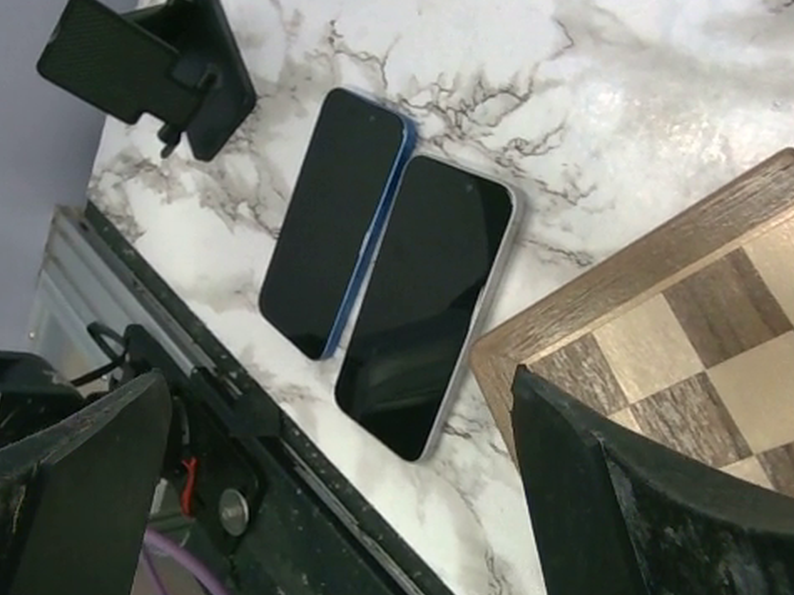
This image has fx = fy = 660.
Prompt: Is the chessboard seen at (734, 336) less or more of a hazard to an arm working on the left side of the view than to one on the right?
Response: less

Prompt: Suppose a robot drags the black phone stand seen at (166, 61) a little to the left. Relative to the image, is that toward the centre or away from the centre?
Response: away from the centre

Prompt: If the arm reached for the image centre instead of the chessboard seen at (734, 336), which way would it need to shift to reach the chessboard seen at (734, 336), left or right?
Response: right

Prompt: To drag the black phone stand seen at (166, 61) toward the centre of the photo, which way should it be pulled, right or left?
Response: right

